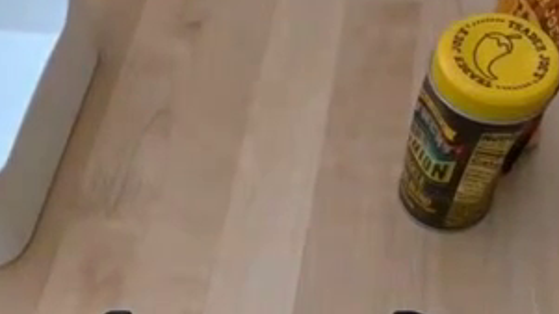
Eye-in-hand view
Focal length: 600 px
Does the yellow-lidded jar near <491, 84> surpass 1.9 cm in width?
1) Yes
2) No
1
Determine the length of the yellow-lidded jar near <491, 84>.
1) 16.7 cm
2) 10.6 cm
2
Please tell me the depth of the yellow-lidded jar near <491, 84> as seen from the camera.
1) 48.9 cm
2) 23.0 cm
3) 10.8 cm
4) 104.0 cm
2
